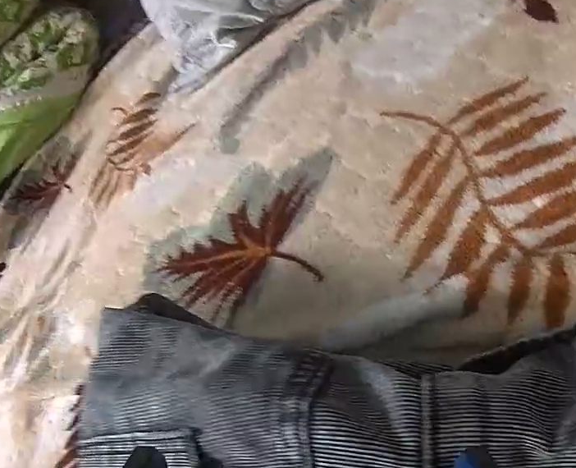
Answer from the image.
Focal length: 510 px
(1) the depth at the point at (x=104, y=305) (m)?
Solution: 0.366 m or so.
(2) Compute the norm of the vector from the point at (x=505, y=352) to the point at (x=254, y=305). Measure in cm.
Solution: ~14.5 cm
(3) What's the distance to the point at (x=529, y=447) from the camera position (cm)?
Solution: The point at (x=529, y=447) sits about 12.0 cm away.
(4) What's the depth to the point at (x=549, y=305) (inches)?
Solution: That's 6.7 in.
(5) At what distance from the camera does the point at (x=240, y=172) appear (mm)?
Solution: Roughly 343 mm from the viewpoint.
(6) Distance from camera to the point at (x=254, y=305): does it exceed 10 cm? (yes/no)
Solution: yes
